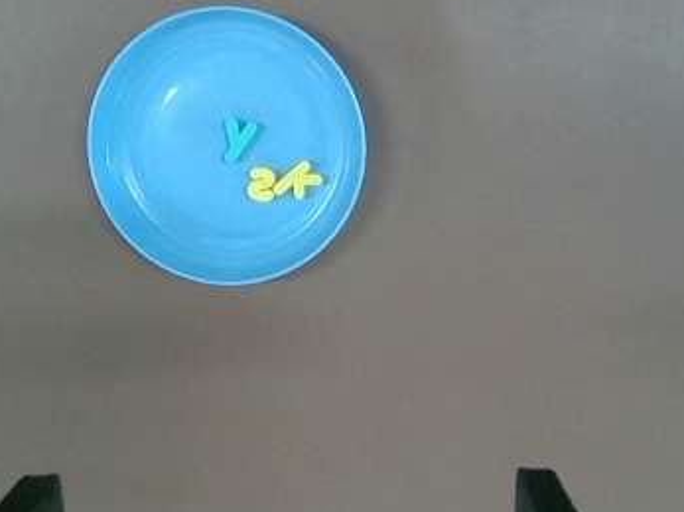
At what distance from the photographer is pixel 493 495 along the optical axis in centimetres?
61.5

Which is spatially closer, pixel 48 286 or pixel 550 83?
pixel 550 83

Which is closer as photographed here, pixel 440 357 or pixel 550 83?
pixel 550 83

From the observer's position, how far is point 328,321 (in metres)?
0.59

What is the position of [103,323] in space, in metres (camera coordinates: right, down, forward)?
(-0.183, 0.051, 0.591)

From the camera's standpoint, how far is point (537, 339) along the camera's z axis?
23.09 inches

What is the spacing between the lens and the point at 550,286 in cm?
57.7

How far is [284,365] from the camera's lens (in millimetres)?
595

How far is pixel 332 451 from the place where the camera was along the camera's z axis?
24.00 inches

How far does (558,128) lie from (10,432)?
0.48m

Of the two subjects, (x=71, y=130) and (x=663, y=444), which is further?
(x=663, y=444)

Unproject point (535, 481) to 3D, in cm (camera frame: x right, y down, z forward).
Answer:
(3.7, 4.4, 15.1)

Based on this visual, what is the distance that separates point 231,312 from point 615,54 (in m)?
0.34

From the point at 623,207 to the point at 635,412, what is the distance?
161 millimetres

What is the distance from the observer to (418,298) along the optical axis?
0.58 meters

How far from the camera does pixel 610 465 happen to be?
607mm

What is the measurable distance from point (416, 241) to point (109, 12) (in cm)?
28.0

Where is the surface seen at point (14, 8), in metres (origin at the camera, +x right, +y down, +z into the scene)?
(-0.238, -0.180, 0.540)

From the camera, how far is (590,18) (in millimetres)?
534

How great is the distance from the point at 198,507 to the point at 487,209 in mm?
327

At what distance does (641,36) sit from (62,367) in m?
0.50
